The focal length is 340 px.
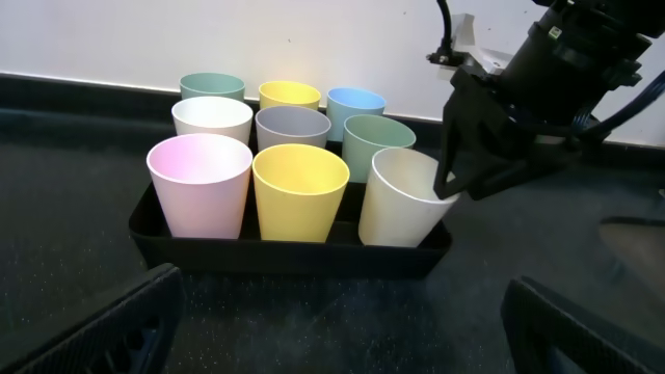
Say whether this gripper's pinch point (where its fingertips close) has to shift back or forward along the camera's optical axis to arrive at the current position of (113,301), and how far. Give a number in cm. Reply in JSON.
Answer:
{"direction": "back", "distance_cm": 1.9}

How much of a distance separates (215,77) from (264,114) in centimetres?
11.4

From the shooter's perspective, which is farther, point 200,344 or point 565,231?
point 565,231

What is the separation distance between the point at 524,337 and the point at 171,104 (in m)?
0.48

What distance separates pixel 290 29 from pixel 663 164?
0.65 metres

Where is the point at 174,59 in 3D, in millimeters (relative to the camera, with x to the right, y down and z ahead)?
(-194, -165, 430)

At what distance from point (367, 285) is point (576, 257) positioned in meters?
0.24

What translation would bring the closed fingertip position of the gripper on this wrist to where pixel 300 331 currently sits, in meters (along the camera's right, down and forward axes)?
(-0.018, 0.067, 0.144)

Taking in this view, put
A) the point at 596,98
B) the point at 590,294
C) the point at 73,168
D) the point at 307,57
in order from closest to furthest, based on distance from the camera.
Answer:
the point at 596,98
the point at 590,294
the point at 73,168
the point at 307,57

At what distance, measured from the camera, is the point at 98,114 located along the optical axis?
0.46 m

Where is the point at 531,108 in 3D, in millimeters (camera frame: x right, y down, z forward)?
(123, -47, 198)

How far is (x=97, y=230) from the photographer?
295mm

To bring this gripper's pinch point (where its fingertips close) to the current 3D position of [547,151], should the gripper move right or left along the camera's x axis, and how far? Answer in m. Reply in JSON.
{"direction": "right", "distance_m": 0.130}

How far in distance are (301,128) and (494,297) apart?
238 mm

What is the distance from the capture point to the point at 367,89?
45.8 centimetres

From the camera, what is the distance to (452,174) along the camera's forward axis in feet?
0.85

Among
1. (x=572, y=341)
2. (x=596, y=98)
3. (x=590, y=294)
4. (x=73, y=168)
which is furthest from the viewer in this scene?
(x=73, y=168)

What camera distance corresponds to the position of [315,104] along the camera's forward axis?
1.275 ft

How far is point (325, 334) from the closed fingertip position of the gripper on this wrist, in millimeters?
160

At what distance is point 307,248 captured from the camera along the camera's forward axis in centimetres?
25.9

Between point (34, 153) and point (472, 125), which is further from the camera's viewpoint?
point (34, 153)

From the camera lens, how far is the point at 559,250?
1.177 ft

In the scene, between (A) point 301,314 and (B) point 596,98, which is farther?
(A) point 301,314

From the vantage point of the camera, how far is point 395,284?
0.29 m

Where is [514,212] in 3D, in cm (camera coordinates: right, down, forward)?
(23.1, 3.0, 40.8)

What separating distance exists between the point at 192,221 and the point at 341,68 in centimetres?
28.7

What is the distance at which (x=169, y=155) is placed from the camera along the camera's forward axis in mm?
262
